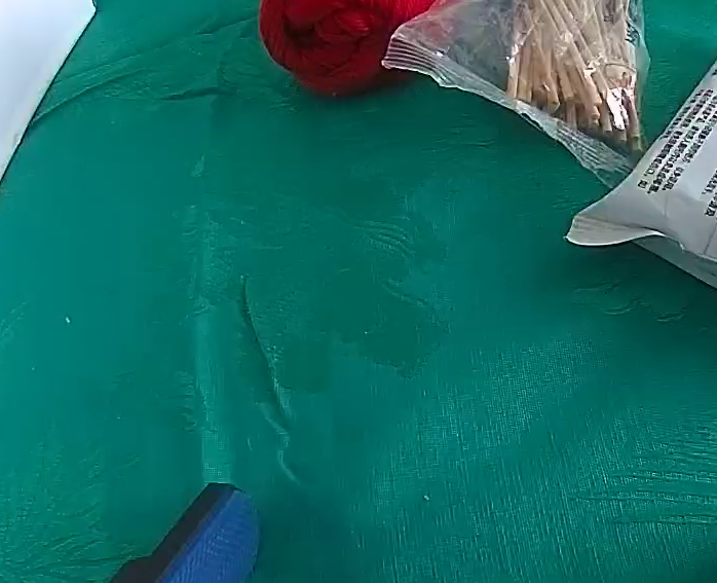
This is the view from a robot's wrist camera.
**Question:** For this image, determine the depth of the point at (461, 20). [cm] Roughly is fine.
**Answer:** 15 centimetres

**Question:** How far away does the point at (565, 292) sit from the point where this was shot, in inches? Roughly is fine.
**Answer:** 5 inches

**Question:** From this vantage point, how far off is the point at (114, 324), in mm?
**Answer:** 155 millimetres

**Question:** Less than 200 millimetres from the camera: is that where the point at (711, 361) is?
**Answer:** yes

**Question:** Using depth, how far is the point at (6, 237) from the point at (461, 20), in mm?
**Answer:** 158 millimetres

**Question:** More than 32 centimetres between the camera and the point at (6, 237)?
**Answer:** no

